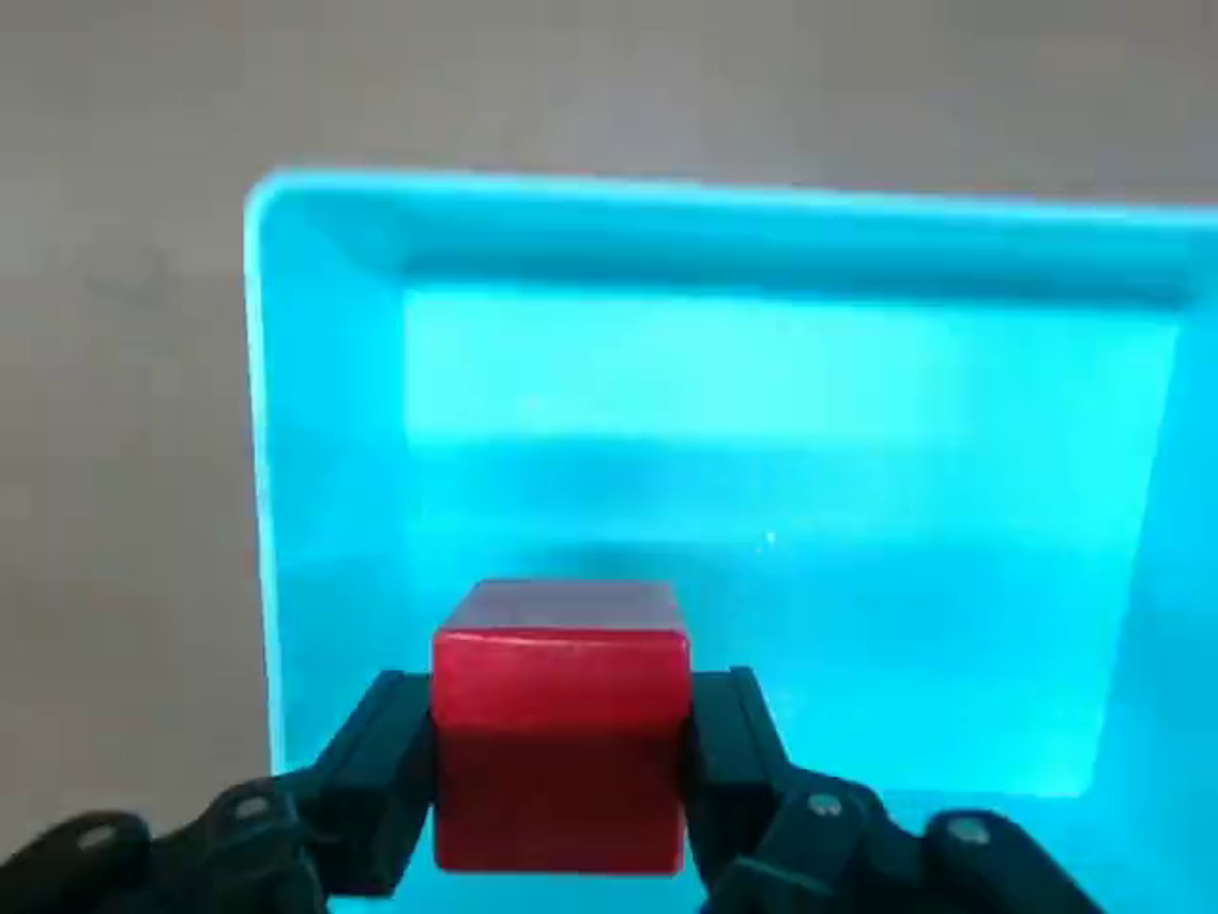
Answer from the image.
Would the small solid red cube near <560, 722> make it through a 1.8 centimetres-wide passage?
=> no
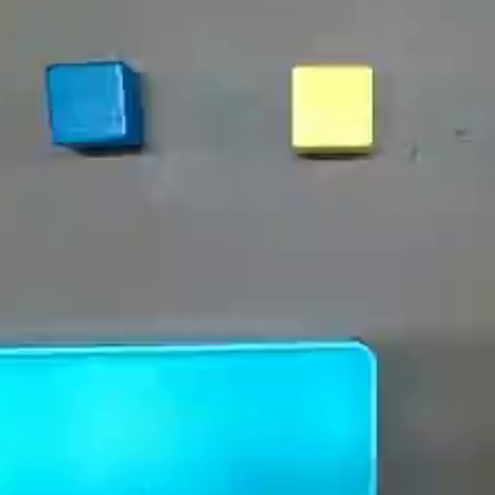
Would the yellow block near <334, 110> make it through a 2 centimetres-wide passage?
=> no
